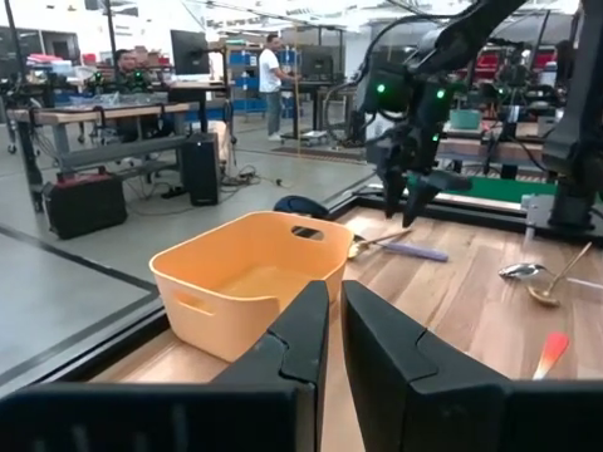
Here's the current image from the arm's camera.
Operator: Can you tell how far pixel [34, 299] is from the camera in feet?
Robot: 7
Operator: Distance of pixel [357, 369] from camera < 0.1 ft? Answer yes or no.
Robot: no
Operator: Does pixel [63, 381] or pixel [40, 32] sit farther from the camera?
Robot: pixel [40, 32]
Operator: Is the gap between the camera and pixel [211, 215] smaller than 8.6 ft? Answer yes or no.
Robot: no
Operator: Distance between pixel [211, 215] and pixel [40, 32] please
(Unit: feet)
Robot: 10
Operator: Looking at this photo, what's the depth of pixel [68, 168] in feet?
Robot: 10
